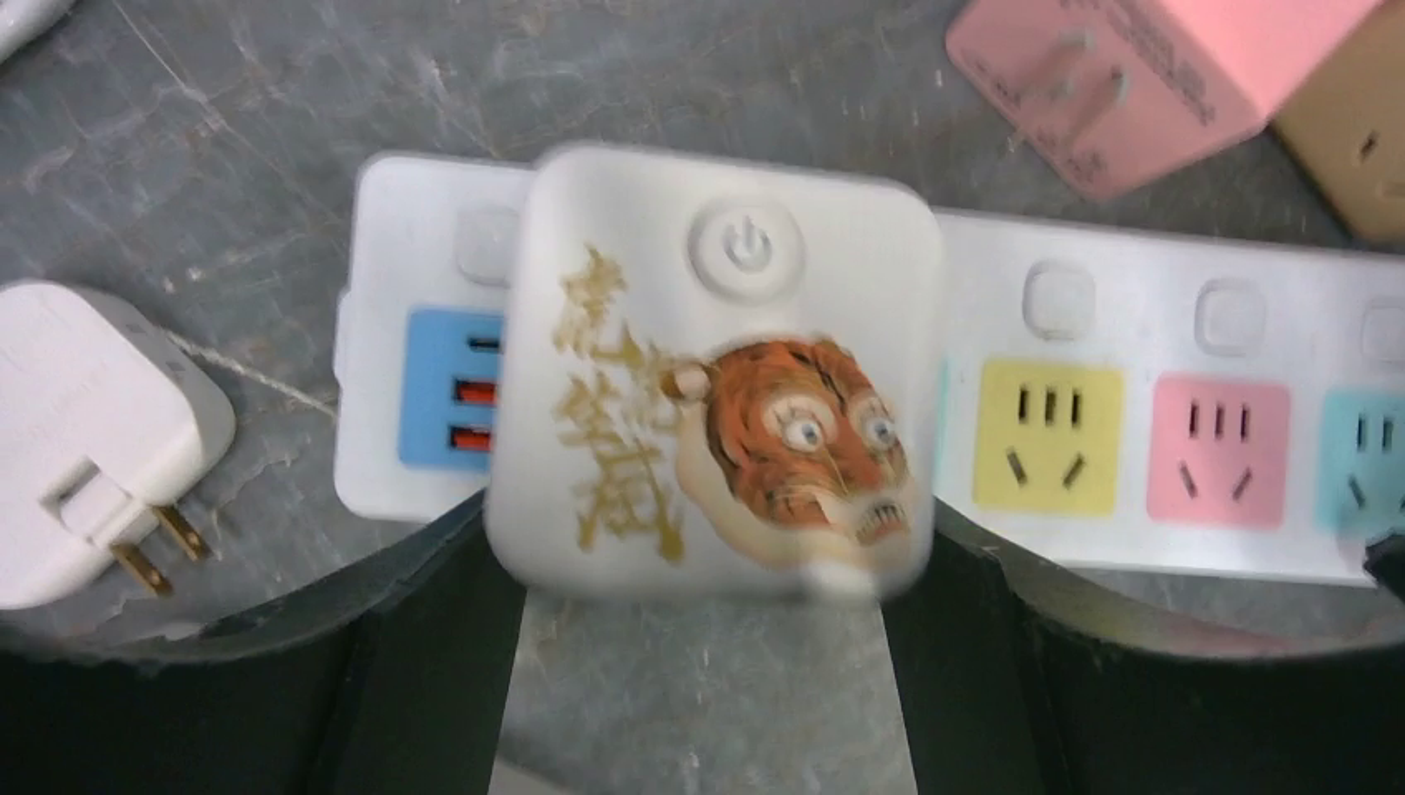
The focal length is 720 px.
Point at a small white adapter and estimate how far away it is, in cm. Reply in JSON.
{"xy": [115, 413], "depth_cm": 16.0}
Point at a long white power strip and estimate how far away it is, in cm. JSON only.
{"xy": [1173, 373], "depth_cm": 16.4}
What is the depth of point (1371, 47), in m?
0.162
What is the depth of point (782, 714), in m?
0.188
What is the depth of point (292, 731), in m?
0.061
